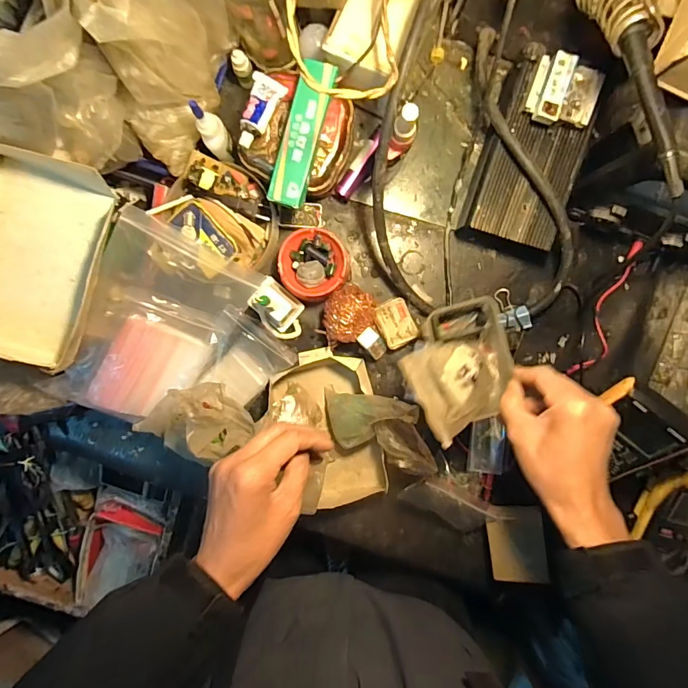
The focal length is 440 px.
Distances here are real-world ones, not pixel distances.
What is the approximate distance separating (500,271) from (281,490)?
0.372 meters

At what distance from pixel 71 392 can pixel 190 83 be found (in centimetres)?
36.8

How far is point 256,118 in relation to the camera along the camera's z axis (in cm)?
45.4

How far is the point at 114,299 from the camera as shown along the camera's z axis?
530mm

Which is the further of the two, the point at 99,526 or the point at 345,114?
the point at 99,526

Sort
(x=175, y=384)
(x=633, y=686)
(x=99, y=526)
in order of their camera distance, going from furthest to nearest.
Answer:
(x=99, y=526)
(x=175, y=384)
(x=633, y=686)

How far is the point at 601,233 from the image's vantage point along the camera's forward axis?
21.33 inches

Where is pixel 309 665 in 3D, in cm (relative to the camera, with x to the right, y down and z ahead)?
(-3.1, 28.7, 39.1)

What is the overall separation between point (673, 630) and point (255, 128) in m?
0.567

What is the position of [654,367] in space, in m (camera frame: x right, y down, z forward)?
(0.391, 0.030, 0.552)

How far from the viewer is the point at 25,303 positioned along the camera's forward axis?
46.7 centimetres

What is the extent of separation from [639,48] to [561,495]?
0.356m

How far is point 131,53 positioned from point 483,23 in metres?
0.354

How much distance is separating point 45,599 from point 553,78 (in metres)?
1.077

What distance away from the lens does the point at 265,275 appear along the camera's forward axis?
534 millimetres

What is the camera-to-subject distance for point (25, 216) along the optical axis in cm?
43.5

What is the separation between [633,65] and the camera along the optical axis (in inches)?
13.18

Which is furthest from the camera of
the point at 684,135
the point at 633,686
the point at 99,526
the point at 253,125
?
the point at 99,526

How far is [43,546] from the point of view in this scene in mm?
735

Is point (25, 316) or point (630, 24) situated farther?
point (25, 316)

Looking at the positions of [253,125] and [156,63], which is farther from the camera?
[253,125]

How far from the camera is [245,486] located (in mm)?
333

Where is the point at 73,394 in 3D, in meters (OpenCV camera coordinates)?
(-0.322, 0.060, 0.519)
